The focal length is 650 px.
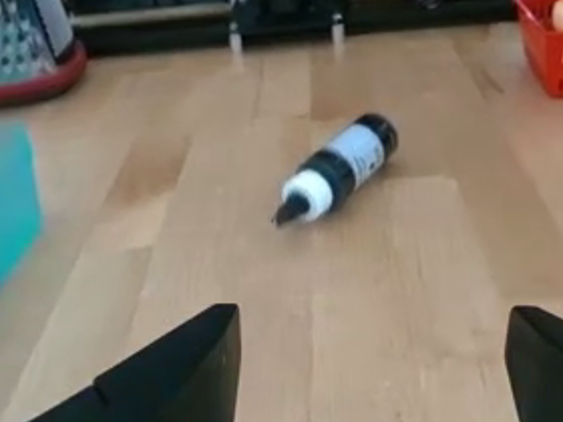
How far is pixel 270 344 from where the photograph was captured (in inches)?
12.52

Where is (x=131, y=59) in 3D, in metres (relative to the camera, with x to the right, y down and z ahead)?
(-0.162, -0.165, 0.717)

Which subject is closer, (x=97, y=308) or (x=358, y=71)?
(x=97, y=308)

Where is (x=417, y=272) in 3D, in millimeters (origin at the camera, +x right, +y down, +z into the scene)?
(75, 34, 353)

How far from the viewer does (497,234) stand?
1.226 feet

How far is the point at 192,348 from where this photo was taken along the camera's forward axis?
8.6 cm

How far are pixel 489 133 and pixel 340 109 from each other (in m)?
0.126

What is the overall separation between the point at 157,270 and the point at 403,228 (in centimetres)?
14.7

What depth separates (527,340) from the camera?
9.5cm

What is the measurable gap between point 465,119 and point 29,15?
0.400 meters

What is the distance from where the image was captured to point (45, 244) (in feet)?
1.372

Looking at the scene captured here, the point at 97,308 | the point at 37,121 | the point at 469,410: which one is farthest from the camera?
the point at 37,121

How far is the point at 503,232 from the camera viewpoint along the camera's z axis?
375 millimetres

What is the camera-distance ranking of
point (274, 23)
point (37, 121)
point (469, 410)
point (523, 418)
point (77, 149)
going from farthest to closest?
point (274, 23) > point (37, 121) > point (77, 149) > point (469, 410) > point (523, 418)

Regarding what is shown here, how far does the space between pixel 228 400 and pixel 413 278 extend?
265mm

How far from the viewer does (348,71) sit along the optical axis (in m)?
0.621

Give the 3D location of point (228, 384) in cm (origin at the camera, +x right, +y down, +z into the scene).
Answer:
(-0.8, 2.5, 9.5)

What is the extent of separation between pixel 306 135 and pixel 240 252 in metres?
0.155

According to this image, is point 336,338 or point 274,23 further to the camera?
point 274,23

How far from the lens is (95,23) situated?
76.6 centimetres

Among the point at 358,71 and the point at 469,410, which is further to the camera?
the point at 358,71

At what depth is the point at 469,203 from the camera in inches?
15.90

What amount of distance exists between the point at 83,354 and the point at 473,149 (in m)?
0.296
